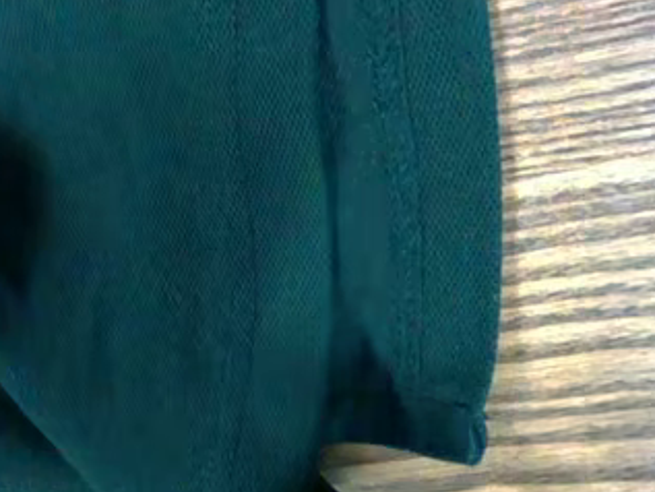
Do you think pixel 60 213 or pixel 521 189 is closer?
pixel 521 189

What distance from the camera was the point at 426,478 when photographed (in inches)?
5.08

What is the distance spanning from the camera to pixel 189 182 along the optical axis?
12.3 cm

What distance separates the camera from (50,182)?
132mm

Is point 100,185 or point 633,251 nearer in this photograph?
point 633,251

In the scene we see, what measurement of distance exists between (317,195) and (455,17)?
3.6 cm

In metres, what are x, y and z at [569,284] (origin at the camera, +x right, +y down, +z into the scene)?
(0.040, 0.006, 0.110)

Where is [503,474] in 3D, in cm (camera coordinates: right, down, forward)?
(3.3, 4.3, 12.3)

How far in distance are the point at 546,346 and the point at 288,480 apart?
5.4 centimetres

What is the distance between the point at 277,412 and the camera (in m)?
0.125

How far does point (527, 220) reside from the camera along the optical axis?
0.361 feet

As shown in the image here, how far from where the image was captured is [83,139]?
12.8 cm

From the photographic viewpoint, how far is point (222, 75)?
115 mm

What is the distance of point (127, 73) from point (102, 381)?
0.061 m

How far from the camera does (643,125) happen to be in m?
0.101

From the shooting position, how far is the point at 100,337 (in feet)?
0.441

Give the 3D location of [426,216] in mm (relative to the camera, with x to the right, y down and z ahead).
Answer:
(16, -5, 112)

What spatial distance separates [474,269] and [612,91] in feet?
0.111

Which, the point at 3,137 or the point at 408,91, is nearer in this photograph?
the point at 408,91

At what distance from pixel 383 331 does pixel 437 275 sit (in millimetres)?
14
